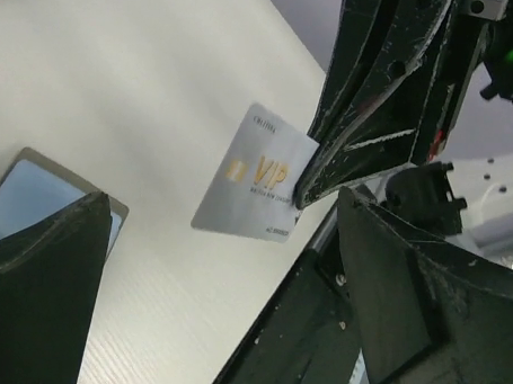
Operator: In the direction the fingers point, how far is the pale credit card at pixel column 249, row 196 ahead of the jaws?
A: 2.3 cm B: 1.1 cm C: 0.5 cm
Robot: A
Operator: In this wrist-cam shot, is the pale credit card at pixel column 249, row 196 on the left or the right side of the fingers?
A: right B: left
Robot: A
